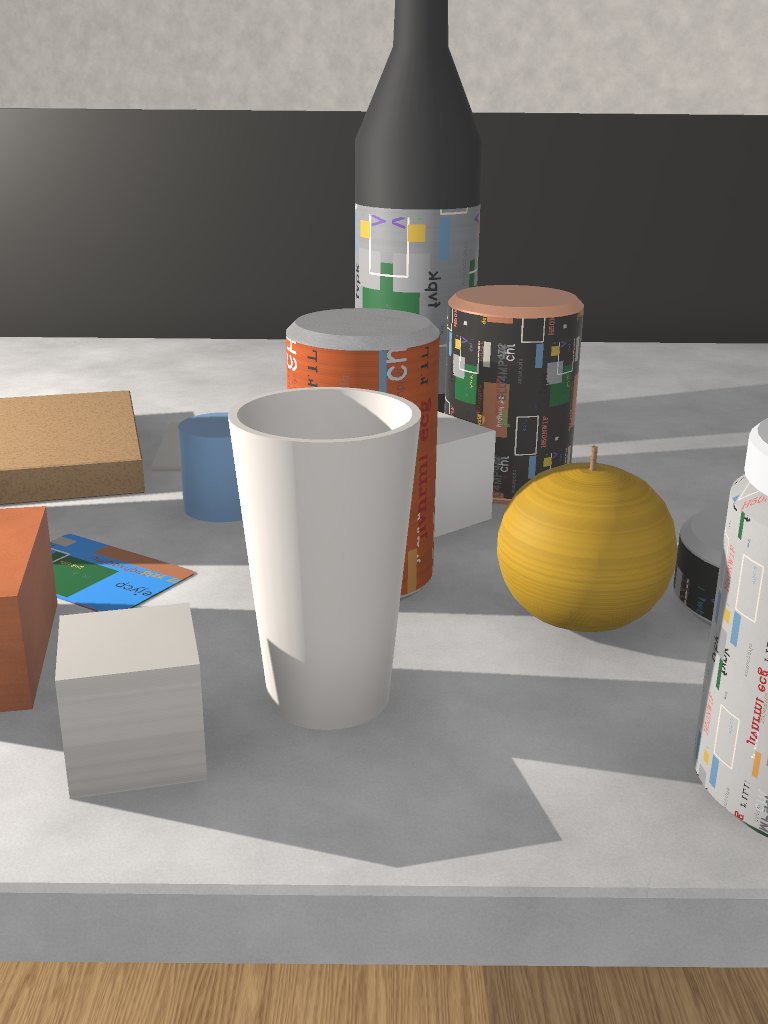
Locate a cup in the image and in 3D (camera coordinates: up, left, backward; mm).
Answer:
(326, 543), at (-10, 19, -345)

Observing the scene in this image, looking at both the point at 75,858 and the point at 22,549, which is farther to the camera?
the point at 22,549

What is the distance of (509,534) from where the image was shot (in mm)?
434

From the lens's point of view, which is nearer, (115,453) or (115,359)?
(115,453)

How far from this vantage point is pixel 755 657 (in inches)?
12.13

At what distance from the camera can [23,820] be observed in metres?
0.33

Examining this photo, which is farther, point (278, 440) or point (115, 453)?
point (115, 453)

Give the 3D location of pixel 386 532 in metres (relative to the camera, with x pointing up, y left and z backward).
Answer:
(-0.007, -0.001, -0.353)

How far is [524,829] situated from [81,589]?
246mm

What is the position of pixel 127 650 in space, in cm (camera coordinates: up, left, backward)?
(-4.5, 8.4, -34.3)

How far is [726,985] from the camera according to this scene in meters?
1.19

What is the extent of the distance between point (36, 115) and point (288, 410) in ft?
2.11

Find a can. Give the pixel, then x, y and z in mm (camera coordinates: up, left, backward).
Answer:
(516,375), at (72, -70, -555)

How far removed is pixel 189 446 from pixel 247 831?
265mm

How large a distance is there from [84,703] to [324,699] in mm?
85

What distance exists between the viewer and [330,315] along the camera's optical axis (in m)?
0.46

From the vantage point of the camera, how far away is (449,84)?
59.7 centimetres

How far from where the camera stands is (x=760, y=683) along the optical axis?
1.012ft

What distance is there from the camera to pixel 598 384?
32.53 inches
